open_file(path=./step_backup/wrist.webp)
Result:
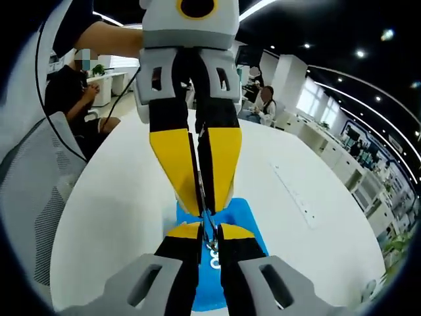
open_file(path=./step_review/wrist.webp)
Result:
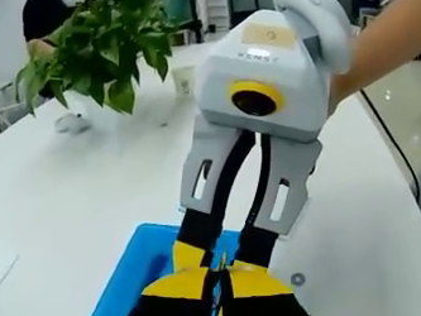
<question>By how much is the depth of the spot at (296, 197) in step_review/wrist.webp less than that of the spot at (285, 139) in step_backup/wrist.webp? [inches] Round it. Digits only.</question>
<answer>26</answer>
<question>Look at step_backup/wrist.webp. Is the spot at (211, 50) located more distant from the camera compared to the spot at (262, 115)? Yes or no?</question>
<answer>no</answer>
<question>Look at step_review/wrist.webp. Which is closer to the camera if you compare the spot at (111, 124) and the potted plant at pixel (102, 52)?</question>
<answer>potted plant at pixel (102, 52)</answer>
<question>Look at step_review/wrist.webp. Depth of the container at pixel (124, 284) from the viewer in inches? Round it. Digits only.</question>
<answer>9</answer>
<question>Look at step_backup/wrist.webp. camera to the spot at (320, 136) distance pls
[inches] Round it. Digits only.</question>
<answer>94</answer>
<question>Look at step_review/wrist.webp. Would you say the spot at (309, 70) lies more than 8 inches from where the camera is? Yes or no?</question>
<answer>no</answer>
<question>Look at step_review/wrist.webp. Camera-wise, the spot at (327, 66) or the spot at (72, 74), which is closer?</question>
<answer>spot at (327, 66)</answer>
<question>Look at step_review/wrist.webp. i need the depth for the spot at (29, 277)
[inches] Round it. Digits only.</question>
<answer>11</answer>
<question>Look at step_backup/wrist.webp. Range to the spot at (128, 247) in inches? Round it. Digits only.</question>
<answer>6</answer>
